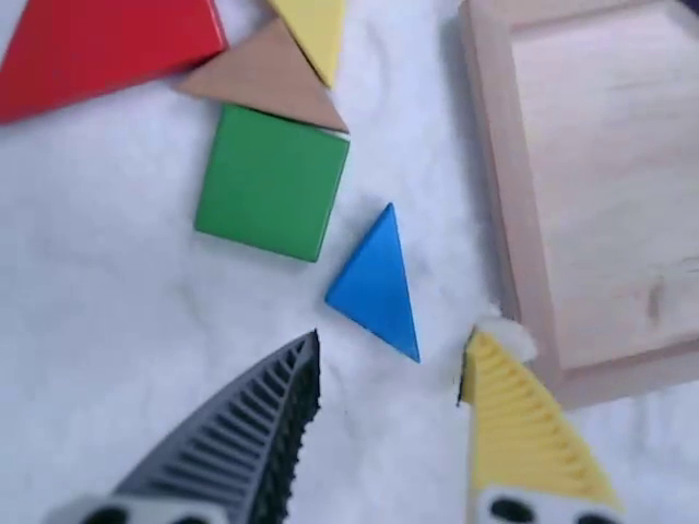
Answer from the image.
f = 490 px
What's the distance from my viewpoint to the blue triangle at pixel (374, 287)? Roughly 0.140 m.
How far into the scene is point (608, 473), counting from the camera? Roughly 0.161 m.
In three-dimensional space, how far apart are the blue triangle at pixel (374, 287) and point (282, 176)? Roughly 0.040 m.
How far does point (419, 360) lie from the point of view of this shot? Roughly 0.146 m.
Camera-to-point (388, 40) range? Roughly 0.139 m.
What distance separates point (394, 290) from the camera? Roughly 0.141 m.
